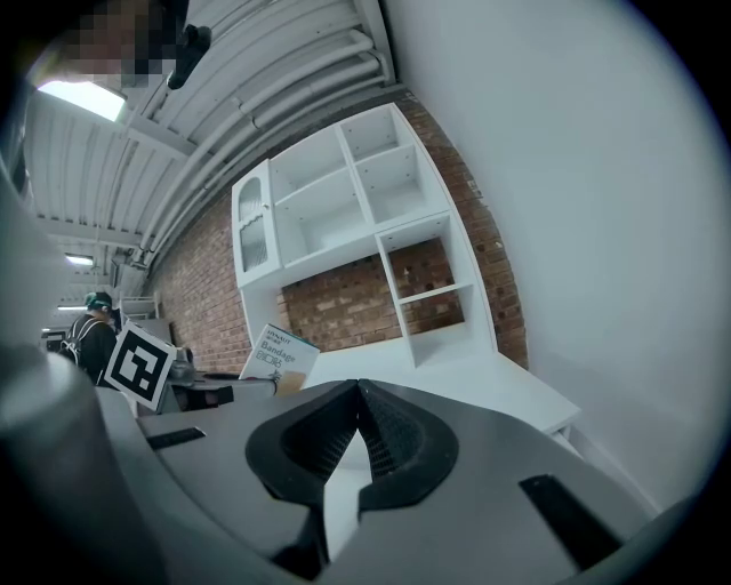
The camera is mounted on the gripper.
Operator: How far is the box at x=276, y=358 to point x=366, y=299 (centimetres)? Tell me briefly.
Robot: Estimated: 69.4 cm.
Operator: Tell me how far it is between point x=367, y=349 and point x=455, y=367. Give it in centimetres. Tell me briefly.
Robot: About 43.8 cm.
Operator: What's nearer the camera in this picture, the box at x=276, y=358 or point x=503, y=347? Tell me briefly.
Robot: The box at x=276, y=358 is the nearer one.
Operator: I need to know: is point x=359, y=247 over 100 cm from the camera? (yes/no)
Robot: No.
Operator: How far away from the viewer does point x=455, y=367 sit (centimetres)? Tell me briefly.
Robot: The camera is 47.7 cm from point x=455, y=367.
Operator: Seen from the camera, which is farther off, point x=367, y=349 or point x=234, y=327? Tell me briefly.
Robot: It's point x=234, y=327.
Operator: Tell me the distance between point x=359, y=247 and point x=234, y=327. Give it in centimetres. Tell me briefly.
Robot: About 116.6 cm.
